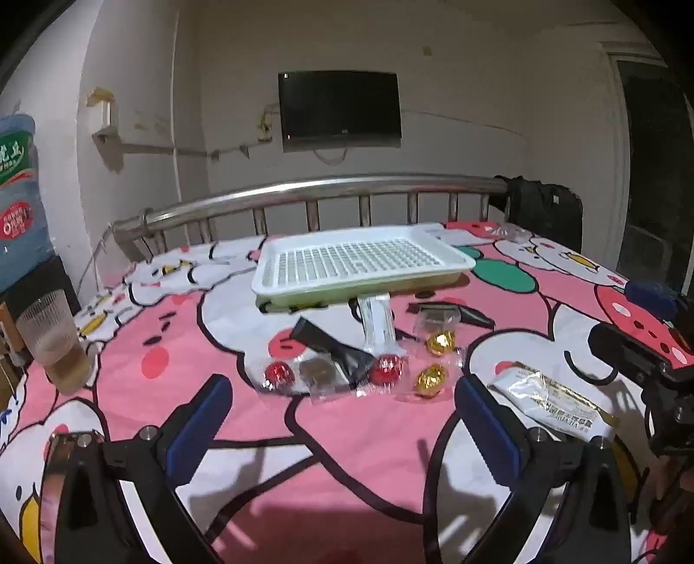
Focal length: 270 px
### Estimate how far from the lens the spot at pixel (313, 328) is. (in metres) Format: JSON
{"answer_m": 0.275}

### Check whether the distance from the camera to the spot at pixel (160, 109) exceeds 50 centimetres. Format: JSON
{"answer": true}

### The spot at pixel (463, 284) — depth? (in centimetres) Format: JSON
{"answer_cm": 37.4}

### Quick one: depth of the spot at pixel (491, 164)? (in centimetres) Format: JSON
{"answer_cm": 169.1}

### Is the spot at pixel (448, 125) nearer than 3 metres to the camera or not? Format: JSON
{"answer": true}

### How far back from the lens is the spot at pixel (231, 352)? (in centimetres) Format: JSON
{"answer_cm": 26.1}

